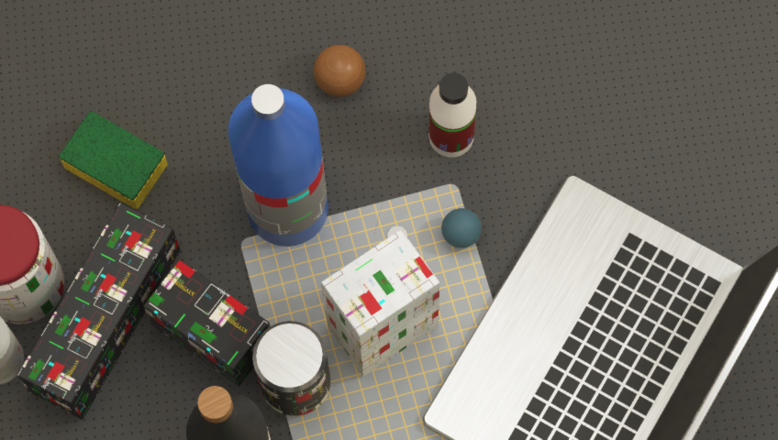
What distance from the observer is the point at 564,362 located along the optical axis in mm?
2107

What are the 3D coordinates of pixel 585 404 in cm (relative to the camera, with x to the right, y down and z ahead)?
(20.5, 19.2, 209.3)

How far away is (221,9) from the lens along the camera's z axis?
2.259m

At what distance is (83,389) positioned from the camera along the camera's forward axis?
2058 millimetres

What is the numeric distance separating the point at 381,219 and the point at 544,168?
0.615ft

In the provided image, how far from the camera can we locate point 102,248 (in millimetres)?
2090

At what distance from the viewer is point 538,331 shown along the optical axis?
6.953 ft

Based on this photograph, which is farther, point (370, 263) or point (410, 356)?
point (410, 356)

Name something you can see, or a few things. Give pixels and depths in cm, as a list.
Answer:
- box [100,311]: 206.8 cm

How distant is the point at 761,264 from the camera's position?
2.041 m

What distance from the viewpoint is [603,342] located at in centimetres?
211.3

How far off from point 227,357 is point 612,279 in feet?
1.370

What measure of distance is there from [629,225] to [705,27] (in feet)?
0.836

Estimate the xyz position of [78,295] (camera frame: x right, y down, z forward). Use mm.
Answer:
(-320, 78, 2074)

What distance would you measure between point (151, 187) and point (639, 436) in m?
0.588

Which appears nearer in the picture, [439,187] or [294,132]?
[294,132]

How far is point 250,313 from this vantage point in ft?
6.775
